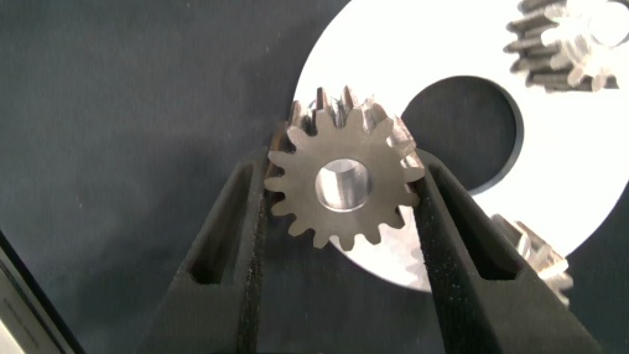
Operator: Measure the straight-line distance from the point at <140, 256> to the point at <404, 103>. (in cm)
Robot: The distance is about 14.4 centimeters.
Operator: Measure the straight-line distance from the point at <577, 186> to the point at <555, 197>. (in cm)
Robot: The distance is about 0.9 centimeters.
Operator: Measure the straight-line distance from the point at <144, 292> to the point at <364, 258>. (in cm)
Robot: The distance is about 11.3 centimeters.
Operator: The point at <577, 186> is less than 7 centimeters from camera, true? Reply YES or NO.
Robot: NO
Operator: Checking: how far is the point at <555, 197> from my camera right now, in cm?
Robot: Close to 16.7 centimeters.
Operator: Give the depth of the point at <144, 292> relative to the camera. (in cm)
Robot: Depth: 20.1 centimeters.
